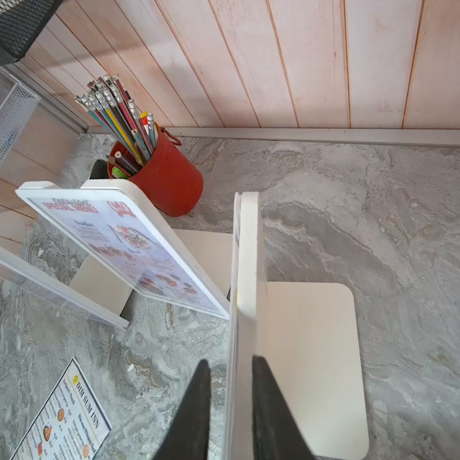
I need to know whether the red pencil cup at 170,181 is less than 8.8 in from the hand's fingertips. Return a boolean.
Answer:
false
